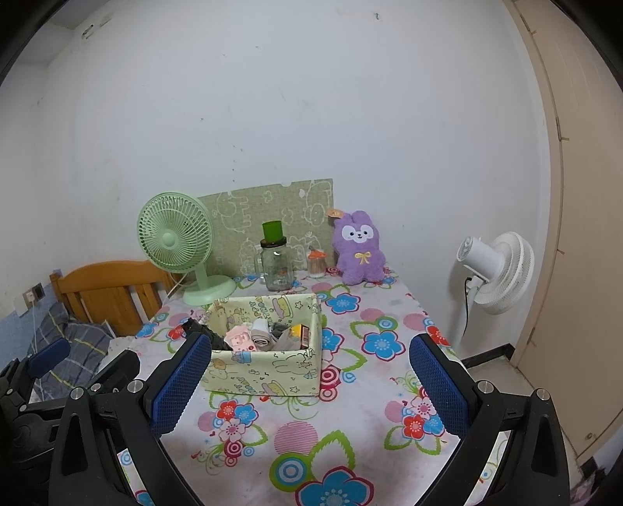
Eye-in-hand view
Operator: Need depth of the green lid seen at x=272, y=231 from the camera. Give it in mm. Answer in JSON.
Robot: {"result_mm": 615}
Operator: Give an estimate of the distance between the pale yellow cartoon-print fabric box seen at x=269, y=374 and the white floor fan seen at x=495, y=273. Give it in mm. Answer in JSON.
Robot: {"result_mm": 724}
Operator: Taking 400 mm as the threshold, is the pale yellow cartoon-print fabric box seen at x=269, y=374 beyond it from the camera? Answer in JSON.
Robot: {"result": false}
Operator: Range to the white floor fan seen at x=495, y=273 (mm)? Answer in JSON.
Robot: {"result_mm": 600}
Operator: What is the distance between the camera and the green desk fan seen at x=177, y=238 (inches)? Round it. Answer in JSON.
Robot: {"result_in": 20}
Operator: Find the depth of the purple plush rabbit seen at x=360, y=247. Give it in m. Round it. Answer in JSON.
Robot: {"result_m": 0.64}
